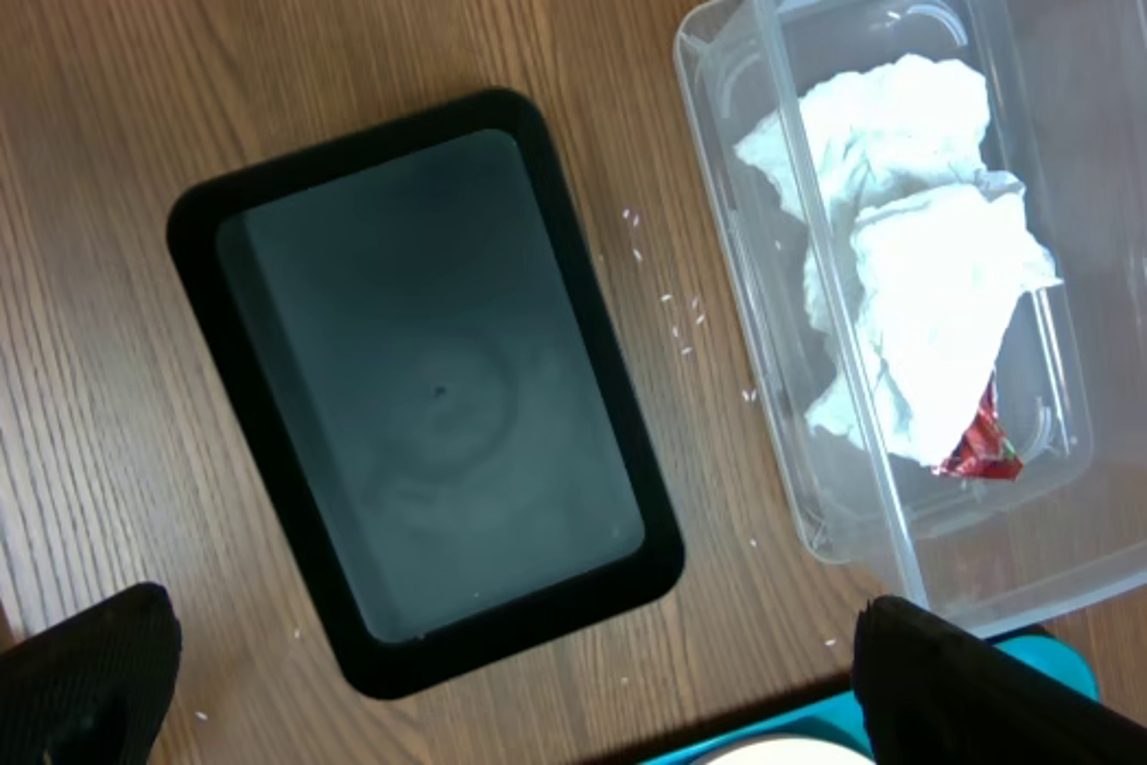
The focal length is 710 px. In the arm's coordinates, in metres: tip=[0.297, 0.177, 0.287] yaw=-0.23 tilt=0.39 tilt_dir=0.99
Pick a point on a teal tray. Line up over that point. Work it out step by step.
Teal tray: at (826, 720)
Going straight down, the gripper lands at: (440, 385)
Gap right in the picture ≈ 0.232 m
Gap up in the picture ≈ -0.203 m
Picture right, in the arm's axes = (cos(yaw), sin(yaw)) = (cos(-0.23), sin(-0.23)) = (0.974, -0.228)
Picture up, in the arm's axes = (-sin(yaw), cos(yaw)) = (0.228, 0.974)
Move = gap right * picture right + gap up * picture up = 0.232 * (0.974, -0.228) + (-0.203) * (0.228, 0.974) = (0.180, -0.251) m
Goal = tip + move = (0.297, 0.177) + (0.180, -0.251) = (0.477, -0.074) m
Length of the move = sqrt(0.180^2 + (-0.251)^2) = 0.309 m
Lined up before the move (within 0.02 m)? 0.309 >= 0.02, so no
